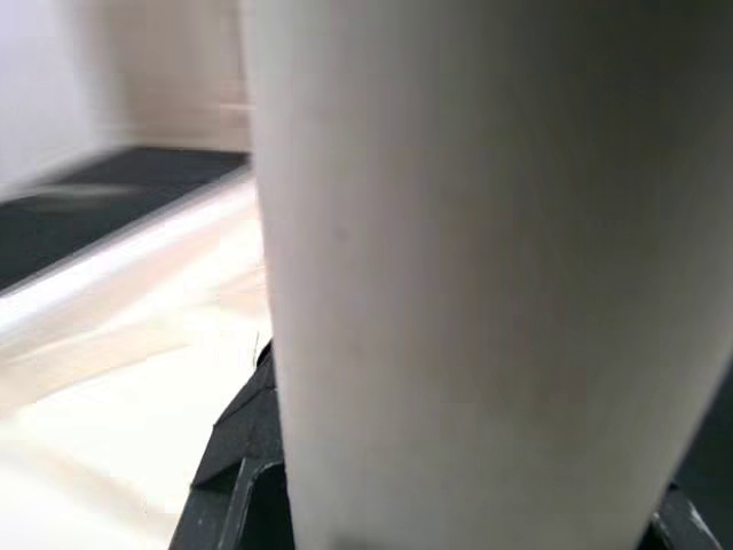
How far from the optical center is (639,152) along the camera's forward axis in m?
0.04

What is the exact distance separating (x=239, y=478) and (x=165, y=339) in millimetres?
265

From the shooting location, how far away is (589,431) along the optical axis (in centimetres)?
5.1

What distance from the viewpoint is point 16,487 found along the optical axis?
8.68 inches

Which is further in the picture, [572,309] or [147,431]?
[147,431]

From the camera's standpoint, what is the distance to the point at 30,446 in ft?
0.77

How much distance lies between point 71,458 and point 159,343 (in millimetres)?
81

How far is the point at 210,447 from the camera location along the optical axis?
6.6cm

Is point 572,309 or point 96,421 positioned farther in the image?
point 96,421

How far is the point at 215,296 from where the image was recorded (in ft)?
1.11

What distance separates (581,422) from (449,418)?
1.4cm

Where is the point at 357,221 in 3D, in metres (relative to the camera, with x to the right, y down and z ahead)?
(-0.001, -0.005, 0.047)

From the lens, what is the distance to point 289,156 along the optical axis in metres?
0.05

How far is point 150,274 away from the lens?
0.37 m

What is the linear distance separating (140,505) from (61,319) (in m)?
0.17

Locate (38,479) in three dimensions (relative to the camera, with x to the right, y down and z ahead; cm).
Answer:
(-16.0, 10.2, 22.4)

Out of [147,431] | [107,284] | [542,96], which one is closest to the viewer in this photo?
[542,96]

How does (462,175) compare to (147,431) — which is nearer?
(462,175)

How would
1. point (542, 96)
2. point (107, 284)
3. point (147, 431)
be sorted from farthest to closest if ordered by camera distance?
point (107, 284) > point (147, 431) > point (542, 96)

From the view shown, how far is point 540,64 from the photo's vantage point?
0.127 feet

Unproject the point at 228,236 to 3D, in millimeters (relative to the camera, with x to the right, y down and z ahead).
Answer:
(-125, -30, 417)
